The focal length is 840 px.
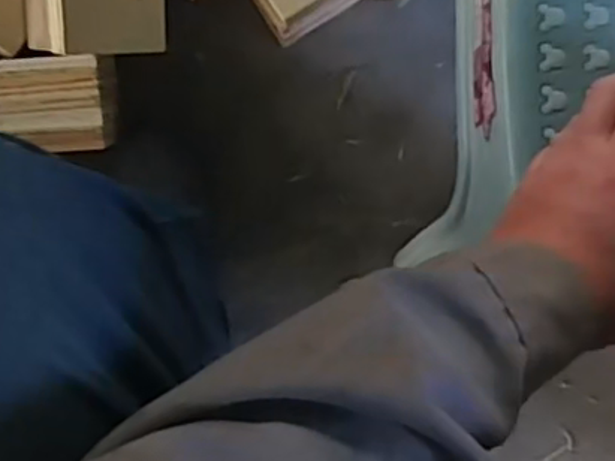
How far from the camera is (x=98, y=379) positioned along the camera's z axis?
0.298 meters

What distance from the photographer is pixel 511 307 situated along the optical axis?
1.179 feet

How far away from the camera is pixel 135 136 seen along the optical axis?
0.784 m

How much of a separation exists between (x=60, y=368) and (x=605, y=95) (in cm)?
29.5

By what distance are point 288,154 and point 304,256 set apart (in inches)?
4.01

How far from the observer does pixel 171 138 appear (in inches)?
31.29

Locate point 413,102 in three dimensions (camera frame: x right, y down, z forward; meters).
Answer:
(0.098, -0.120, 0.800)

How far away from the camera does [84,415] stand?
294 mm

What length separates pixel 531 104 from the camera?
489mm

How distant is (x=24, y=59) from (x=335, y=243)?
1.068 feet

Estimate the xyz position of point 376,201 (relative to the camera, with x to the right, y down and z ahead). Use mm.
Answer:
(63, -27, 796)

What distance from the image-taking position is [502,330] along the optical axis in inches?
13.98

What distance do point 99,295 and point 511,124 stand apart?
0.928 feet

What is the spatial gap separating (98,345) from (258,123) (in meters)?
0.534

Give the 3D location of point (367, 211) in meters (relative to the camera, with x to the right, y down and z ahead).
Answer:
(0.055, -0.017, 0.797)

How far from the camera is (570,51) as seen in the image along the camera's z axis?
491 millimetres

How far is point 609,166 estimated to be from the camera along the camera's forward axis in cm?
40.2

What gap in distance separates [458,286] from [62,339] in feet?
0.540
